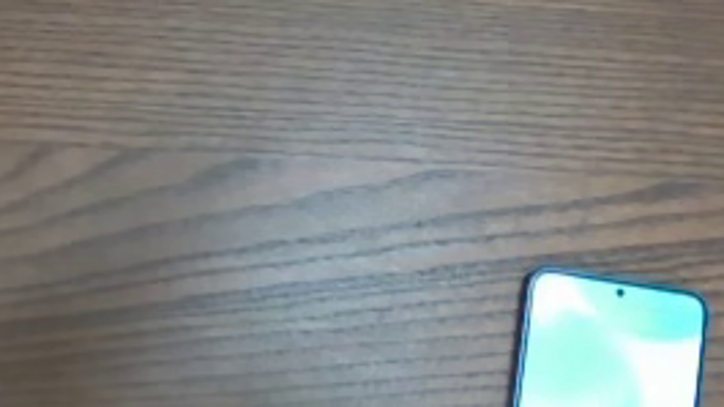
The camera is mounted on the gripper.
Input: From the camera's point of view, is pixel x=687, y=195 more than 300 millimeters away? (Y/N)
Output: Y
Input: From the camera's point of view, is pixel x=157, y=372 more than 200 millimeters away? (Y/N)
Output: Y
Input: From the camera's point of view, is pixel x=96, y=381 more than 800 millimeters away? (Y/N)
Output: N
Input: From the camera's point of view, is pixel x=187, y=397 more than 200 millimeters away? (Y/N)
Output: Y
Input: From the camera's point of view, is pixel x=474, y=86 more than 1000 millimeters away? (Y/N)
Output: N
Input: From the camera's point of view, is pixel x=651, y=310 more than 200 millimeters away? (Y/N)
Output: Y
